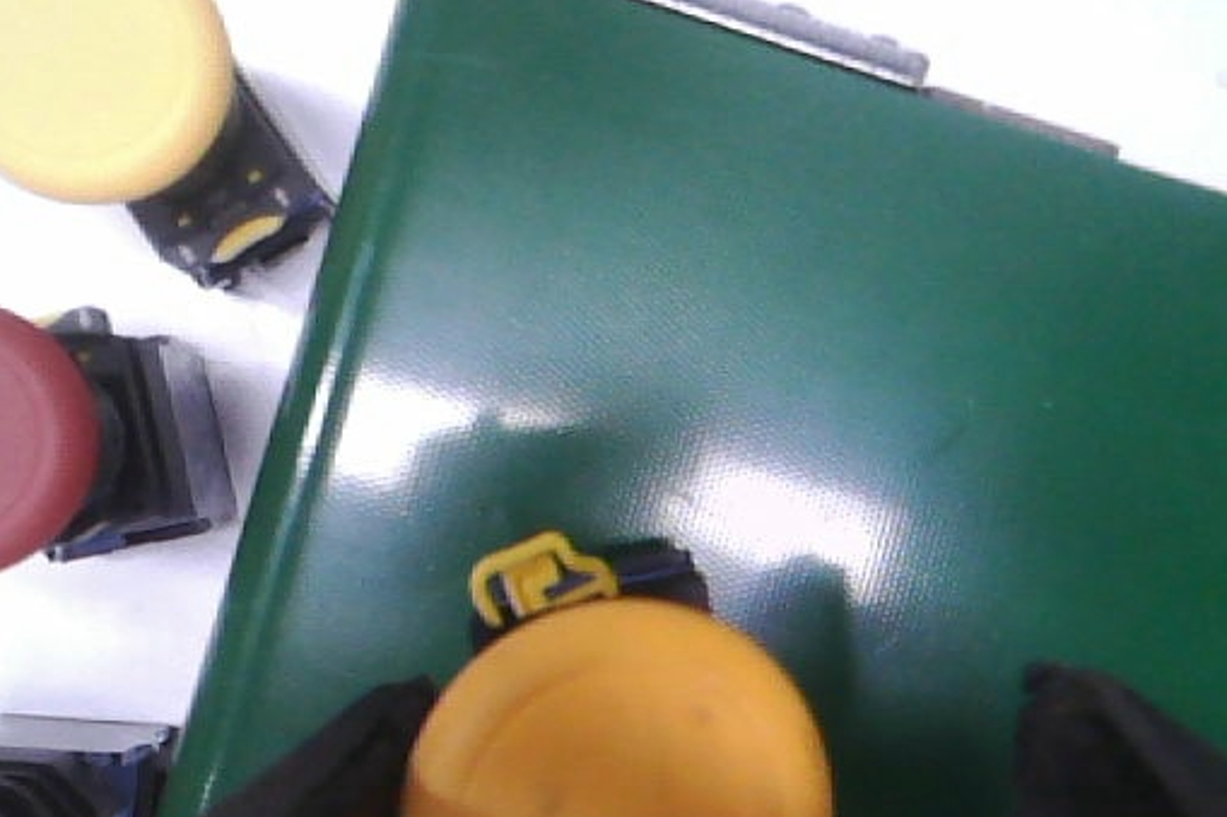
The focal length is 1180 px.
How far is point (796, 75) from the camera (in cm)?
17.8
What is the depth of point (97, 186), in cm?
16.4
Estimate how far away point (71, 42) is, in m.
0.162
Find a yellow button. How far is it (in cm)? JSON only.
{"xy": [618, 810], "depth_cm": 10.4}
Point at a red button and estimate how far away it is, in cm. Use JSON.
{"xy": [30, 427], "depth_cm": 16.2}
